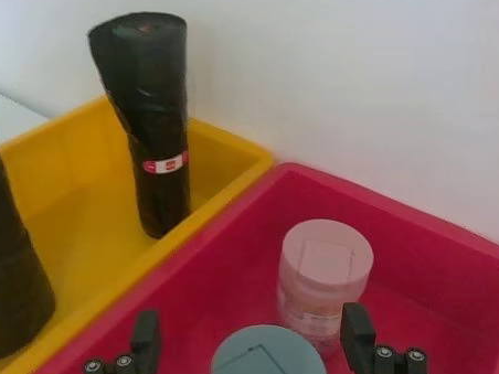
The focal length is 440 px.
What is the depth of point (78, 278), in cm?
32.4
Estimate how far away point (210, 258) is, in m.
0.268
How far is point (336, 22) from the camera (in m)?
0.256
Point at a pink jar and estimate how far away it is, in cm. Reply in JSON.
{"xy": [325, 271], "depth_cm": 22.6}
